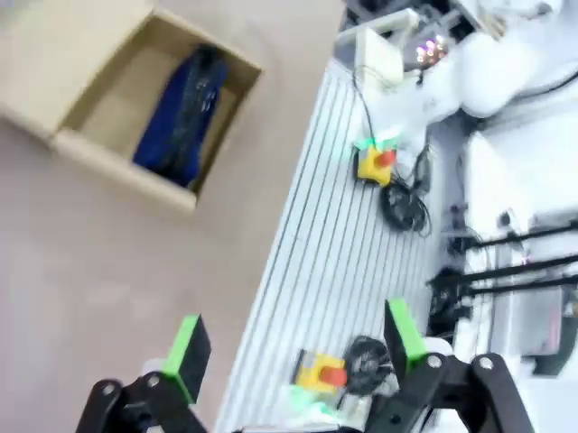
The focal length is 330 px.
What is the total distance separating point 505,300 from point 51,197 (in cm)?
115.2

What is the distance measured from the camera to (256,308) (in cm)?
59.8

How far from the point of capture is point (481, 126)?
8.959 feet

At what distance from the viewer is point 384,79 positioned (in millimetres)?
974

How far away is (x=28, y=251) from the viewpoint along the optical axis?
29.9 centimetres

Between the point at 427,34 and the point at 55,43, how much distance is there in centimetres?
267.1

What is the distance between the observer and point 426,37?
86.32 inches

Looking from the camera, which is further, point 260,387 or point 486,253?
point 486,253

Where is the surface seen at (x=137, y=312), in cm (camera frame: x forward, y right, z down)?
(36.3, -18.6, 11.2)

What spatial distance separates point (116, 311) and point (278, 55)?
506 mm

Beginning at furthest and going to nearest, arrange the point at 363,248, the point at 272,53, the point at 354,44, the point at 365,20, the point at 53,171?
the point at 365,20 > the point at 354,44 > the point at 363,248 > the point at 272,53 > the point at 53,171

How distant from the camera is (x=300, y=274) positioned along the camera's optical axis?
0.664m

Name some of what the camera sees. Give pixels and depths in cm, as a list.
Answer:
- box (118, 100): 39.2 cm

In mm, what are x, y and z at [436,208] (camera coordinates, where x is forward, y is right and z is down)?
(955, 459, -40)

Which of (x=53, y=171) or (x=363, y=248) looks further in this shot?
(x=363, y=248)

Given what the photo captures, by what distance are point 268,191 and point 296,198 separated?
20.2cm

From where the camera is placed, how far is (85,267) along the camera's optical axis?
1.107 feet

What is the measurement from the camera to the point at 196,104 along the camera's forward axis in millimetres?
345
